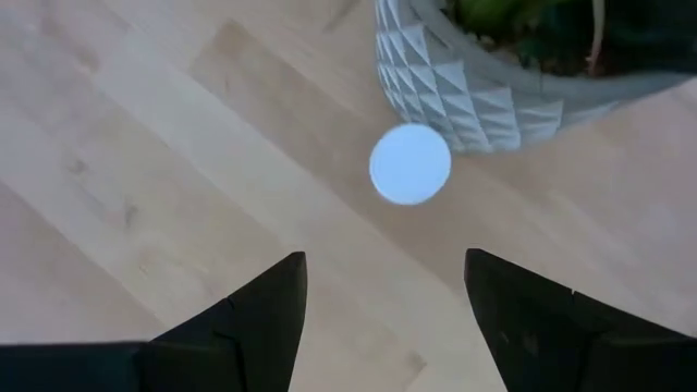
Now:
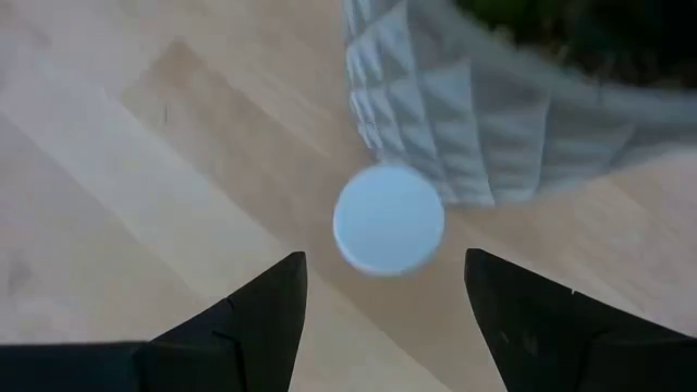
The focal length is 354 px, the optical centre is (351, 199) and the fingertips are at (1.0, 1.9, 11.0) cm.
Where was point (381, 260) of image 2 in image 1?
[405, 197]
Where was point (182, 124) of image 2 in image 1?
[240, 92]
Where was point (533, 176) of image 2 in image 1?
[514, 131]
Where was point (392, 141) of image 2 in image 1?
[413, 104]
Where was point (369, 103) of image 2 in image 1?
[395, 76]
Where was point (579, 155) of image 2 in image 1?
[538, 117]
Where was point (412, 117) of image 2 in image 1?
[428, 90]
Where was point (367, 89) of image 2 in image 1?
[393, 67]
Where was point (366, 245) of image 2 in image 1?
[394, 186]
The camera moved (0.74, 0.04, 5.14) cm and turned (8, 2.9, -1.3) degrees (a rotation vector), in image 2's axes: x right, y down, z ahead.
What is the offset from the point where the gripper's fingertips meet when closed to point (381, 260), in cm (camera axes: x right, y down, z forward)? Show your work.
Match in image 1: (405, 197)
Lens distortion: small, but the parallax is too slight for a reliable depth
Depth by eye: about 11.4 cm
Right of the camera = (x - centre x) * depth / focal length = (381 - 351) * 11.4 / 354 = 1.0 cm
Down from the camera = (y - centre y) * depth / focal length = (260 - 199) * 11.4 / 354 = 2.0 cm
From the fingertips = (right, down, depth) - fingertips = (1.0, 2.0, 11.4) - (1.0, 1.9, 11.0) = (0.0, 0.1, 0.4) cm
Between the fingers? yes
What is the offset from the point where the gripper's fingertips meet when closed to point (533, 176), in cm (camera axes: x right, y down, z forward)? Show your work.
Match in image 1: (514, 131)
Lens distortion: small
With the camera's turn undone = (514, 131) rotated by (-8, -2.9, 1.3) degrees = (491, 185)
Parallax in x = 491 - 533 = -42 px
Pixels from centre = 491 - 351 = 140 px
Depth = (focal length * move right - pixels from centre * move ahead) / parallax = (354 * 0.74 - 140 * 5.14) / (-42) = (261.96 - 719.6) / (-42) = -457.64 / (-42) = 10.9 cm
Right of the camera = (x - centre x) * depth / focal length = (533 - 351) * 10.9 / 354 = 5.6 cm
Down from the camera = (y - centre y) * depth / focal length = (176 - 199) * 10.9 / 354 = -0.7 cm
From the fingertips = (right, down, depth) - fingertips = (5.6, -0.7, 10.9) - (1.0, 1.9, 11.0) = (4.6, -2.6, -0.1) cm
Between the fingers? no
